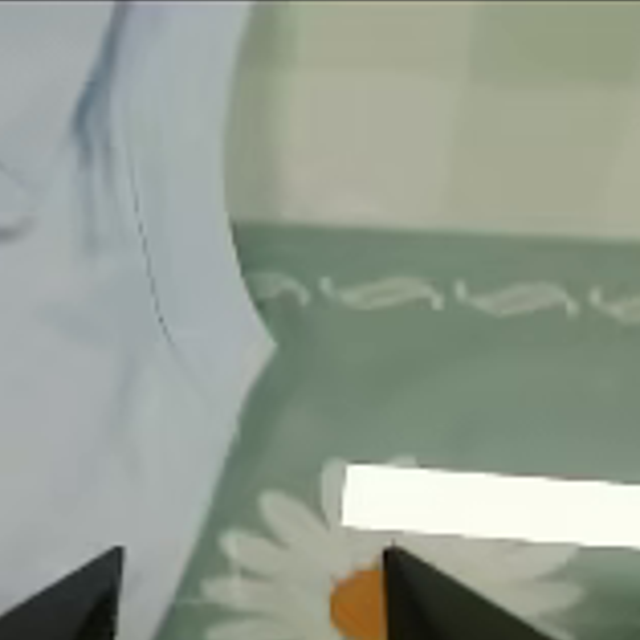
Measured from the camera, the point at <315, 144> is 246 millimetres away.
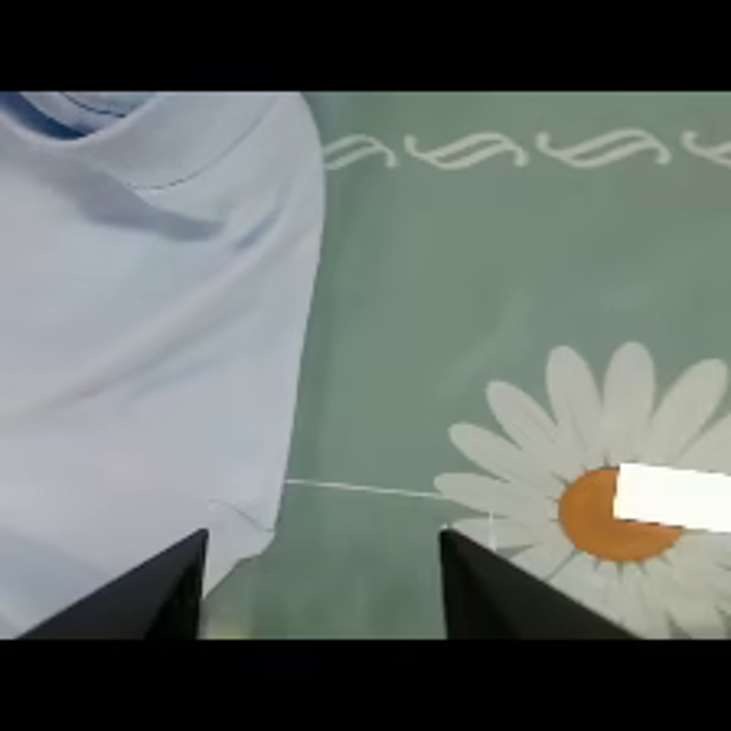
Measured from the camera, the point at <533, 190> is 215 millimetres away.
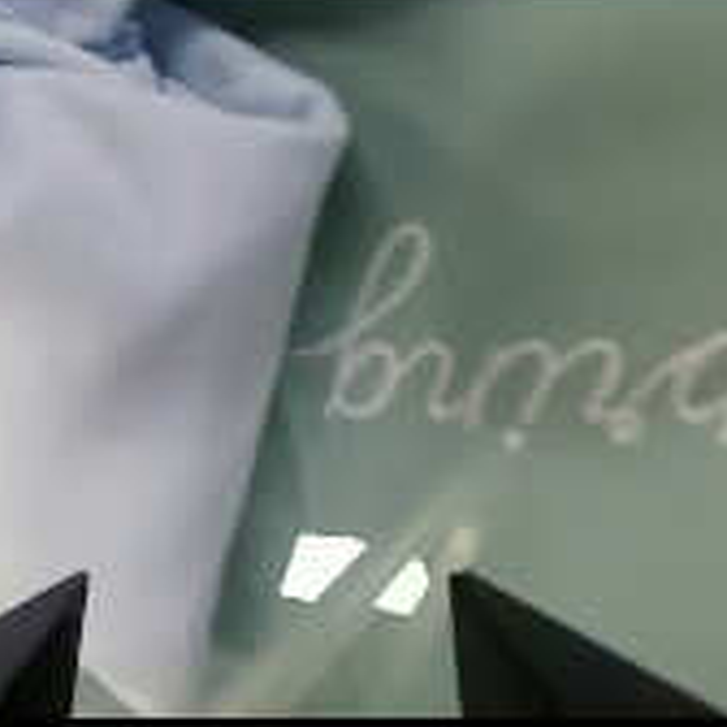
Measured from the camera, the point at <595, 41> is 160 millimetres away.
